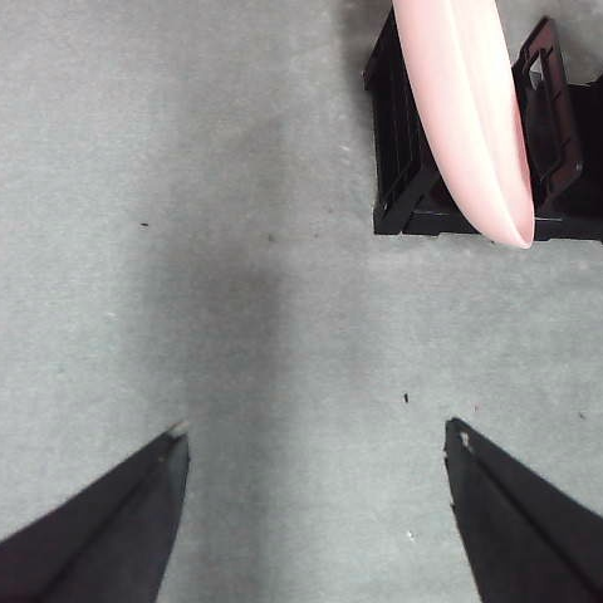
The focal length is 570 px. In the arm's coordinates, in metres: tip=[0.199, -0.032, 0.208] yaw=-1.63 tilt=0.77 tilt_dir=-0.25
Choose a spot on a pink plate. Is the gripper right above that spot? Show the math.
Pink plate: pixel (452, 38)
Going straight down, the gripper lands at: (253, 497)
Gap right in the picture ≈ 0.060 m
Gap up in the picture ≈ 0.162 m
Picture right, in the arm's axes = (cos(yaw), sin(yaw)) = (cos(-1.63), sin(-1.63)) = (-0.059, -0.998)
Picture up, in the arm's axes = (-sin(yaw), cos(yaw)) = (0.998, -0.059)
Move = gap right × picture right + gap up × picture up = 0.060 × (-0.059, -0.998) + 0.162 × (0.998, -0.059) = (0.158, -0.069) m
Target = tip + move = (0.199, -0.032) + (0.158, -0.069) = (0.357, -0.101) m
Distance to move = √(0.158² + (-0.069)²) = 0.172 m
Lined up (within 0.02 m)? 0.172 ≥ 0.02, so no
